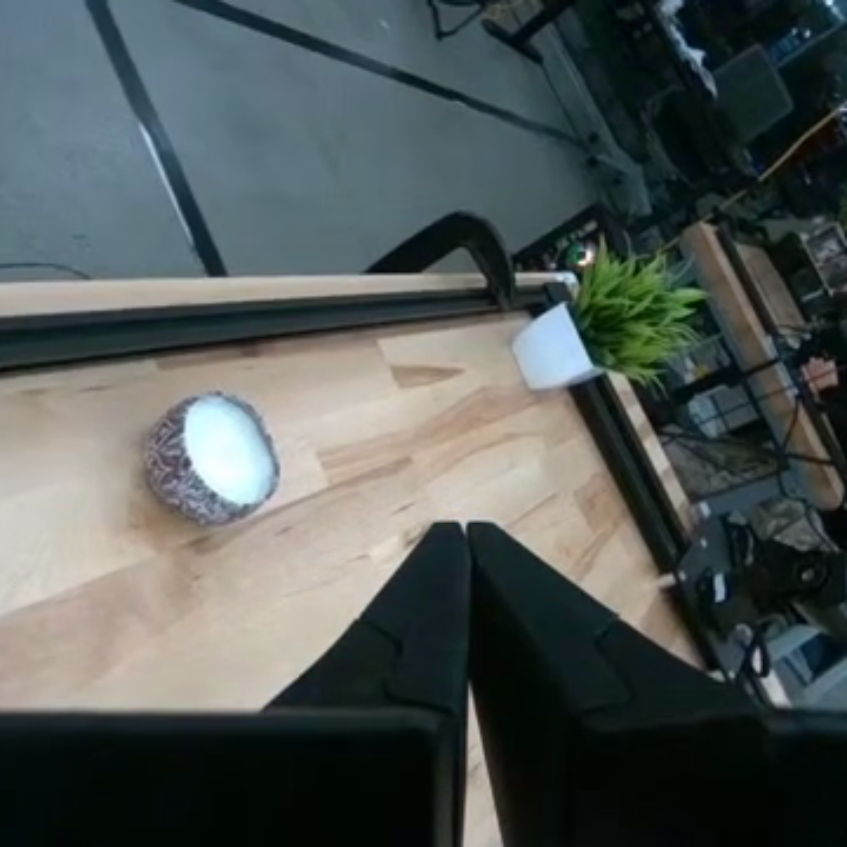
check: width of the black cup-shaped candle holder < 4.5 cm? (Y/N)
N.
